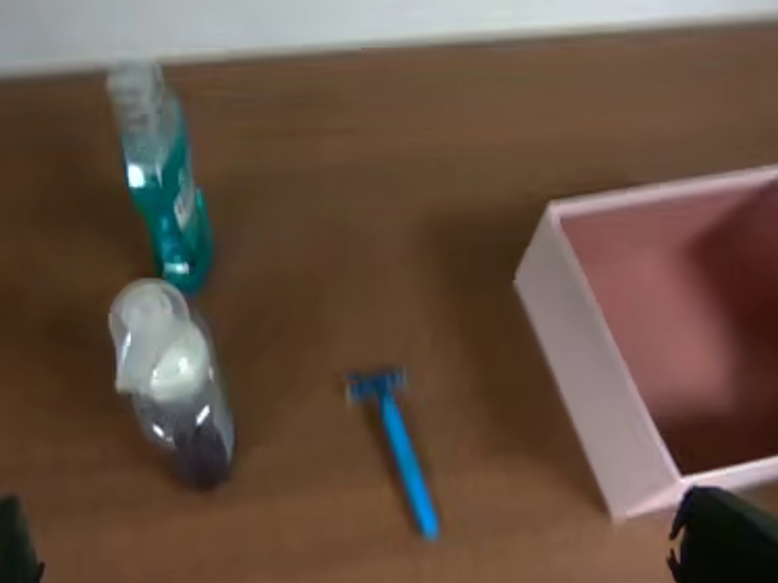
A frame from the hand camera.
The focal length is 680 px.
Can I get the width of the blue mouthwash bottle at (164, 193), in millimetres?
approximately 39 millimetres
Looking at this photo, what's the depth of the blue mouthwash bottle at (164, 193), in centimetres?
approximately 41.2 centimetres
